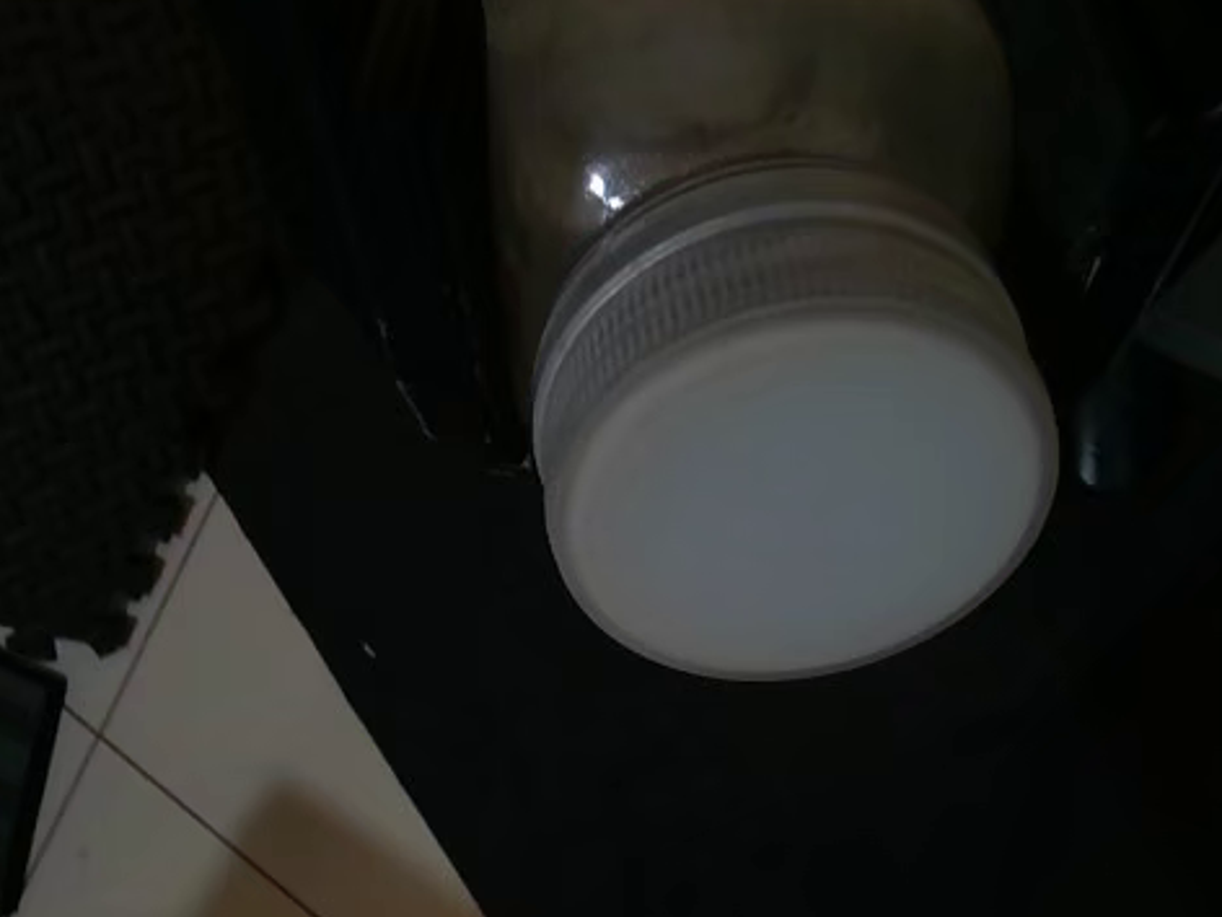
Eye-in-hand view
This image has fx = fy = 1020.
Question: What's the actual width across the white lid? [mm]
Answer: 32 millimeters

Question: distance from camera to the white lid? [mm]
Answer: 64 millimeters

